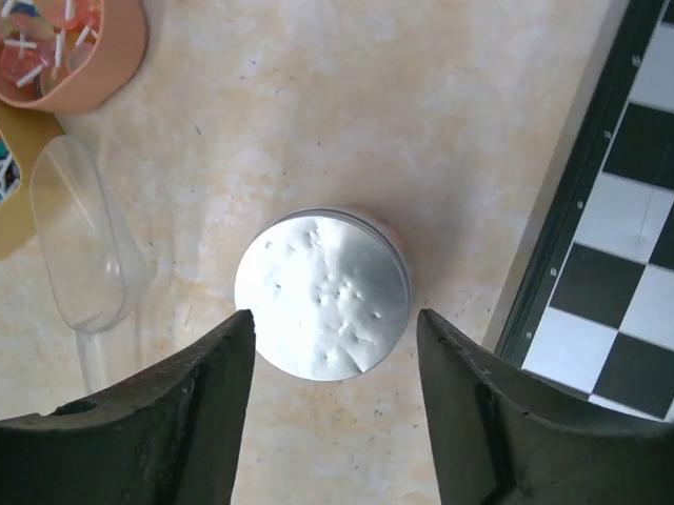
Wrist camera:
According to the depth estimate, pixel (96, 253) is 33.1 centimetres from the camera.
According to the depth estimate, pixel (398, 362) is 27.8 centimetres from the camera.
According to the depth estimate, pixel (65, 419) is 6.3 centimetres from the camera.
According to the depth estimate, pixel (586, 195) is 22.3 centimetres from the camera.
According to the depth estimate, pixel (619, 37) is 21.4 centimetres from the camera.
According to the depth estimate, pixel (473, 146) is 25.4 centimetres from the camera.
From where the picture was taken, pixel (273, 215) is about 29.1 centimetres away.
